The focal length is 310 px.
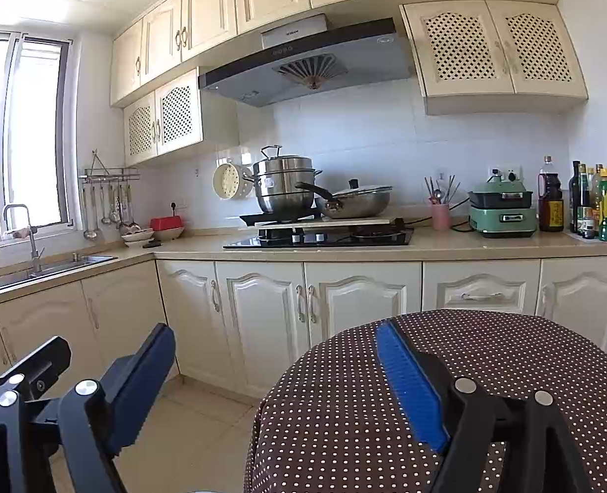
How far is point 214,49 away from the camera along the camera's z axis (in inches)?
48.41

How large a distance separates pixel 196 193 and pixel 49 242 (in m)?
1.029

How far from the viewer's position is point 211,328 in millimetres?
1323

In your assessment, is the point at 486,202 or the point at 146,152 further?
the point at 146,152

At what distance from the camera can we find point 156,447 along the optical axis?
3.269 ft

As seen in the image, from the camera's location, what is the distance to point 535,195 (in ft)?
3.549

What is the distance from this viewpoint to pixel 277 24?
1.086m

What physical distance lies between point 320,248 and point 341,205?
191 millimetres

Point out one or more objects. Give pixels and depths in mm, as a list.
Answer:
- green cooker (502, 221): 859 mm
- L-shaped counter (324, 253): 1013 mm
- brown polka-dot cloth (339, 443): 288 mm

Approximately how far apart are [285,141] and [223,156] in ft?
1.455

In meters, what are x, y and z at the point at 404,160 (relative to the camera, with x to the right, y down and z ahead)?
(0.486, -0.404, 1.367)

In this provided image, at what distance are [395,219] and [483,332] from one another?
75.8 centimetres

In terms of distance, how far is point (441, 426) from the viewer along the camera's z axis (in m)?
0.066

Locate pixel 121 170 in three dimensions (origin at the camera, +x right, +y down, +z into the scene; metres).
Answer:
(-1.215, -0.513, 1.744)

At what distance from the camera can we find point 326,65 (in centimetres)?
116.5

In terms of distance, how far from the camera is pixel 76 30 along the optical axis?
1.276 m

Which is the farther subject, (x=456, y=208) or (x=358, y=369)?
(x=456, y=208)

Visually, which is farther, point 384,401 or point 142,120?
point 142,120
